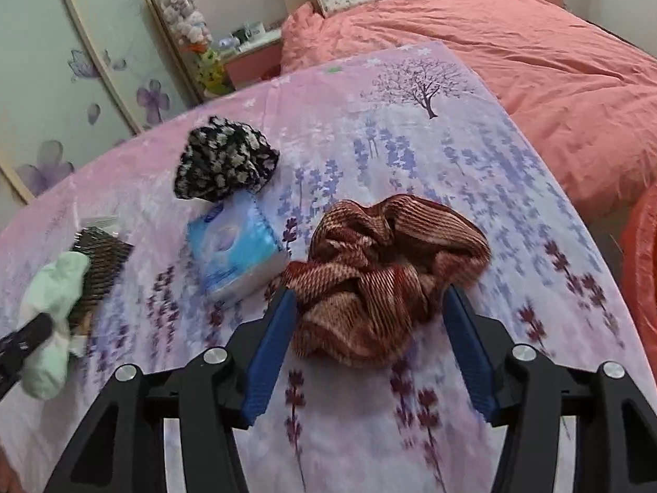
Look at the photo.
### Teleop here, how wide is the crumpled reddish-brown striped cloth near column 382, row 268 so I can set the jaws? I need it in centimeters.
6.8 cm

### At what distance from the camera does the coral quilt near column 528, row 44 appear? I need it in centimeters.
92.0 cm

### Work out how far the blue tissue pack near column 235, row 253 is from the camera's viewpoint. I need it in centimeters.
16.7 cm

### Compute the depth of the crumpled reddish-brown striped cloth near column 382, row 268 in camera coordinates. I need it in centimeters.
14.0 cm

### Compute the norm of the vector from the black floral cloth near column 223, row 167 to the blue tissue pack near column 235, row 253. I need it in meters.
0.062 m

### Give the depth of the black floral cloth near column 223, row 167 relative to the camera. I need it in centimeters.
19.3 cm

